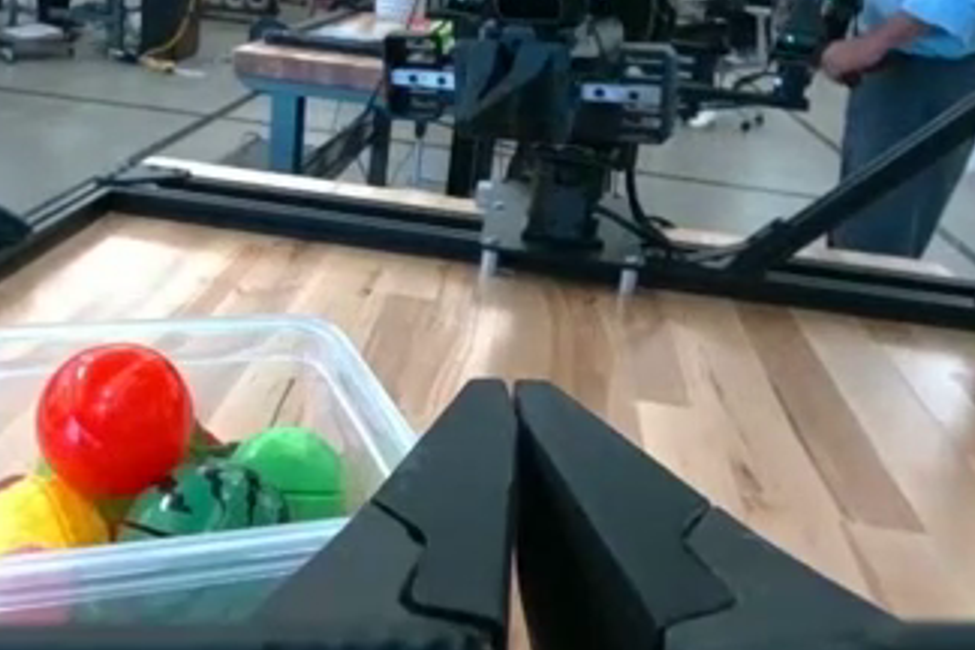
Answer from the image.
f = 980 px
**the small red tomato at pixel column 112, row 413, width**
around 51 millimetres

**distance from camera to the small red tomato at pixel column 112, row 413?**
around 330 millimetres

